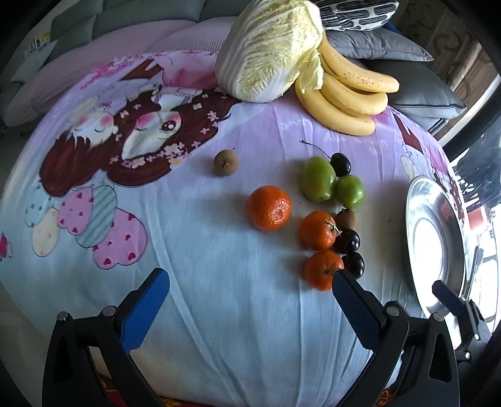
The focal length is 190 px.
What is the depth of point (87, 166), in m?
0.18
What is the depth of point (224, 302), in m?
0.15
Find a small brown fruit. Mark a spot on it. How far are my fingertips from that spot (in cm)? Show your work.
Where the fingertips would meet: at (249, 265), depth ≈ 13.1 cm
Small brown fruit: at (227, 160), depth ≈ 18.2 cm
Forward = object depth − fingertip depth = 18.2 − 13.1 = 5.1 cm
Right of the fingertips ≈ -2.2 cm
Down from the fingertips ≈ -8.9 cm
Distance = √(forward² + right² + down²) = √(5.1² + (-2.2)² + (-8.9)²) = 10.5 cm
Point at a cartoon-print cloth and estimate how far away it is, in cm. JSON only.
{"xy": [112, 194], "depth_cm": 17.1}
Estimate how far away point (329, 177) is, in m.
0.18
